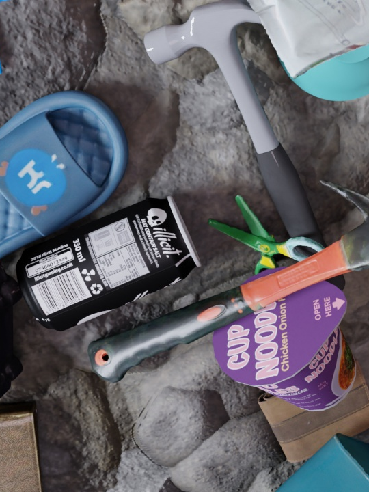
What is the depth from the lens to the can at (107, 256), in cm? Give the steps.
Edges: (24, 298), (187, 230)
True size across the view ≈ 15.9 cm
Size in pixels = √((187 − 24)² + (298 − 230)²) = 177 px
Focal length ≈ 630 px
Distance from the camera = focal length × true size / size in pixels = 630 × 15.9 / 177 = 56.6 cm
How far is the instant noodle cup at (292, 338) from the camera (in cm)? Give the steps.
Edges: (212, 345), (349, 346)
True size across the view ≈ 13.5 cm
Size in pixels = √((349 − 212)² + (346 − 345)²) = 137 px
Distance from the camera = focal length × true size / size in pixels = 630 × 13.5 / 137 = 62.1 cm
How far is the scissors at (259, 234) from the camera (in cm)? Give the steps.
Edges: (234, 198), (322, 249)
True size across the view ≈ 9.8 cm
Size in pixels = √((322 − 234)² + (249 − 198)²) = 102 px
Distance from the camera = focal length × true size / size in pixels = 630 × 9.8 / 102 = 60.5 cm
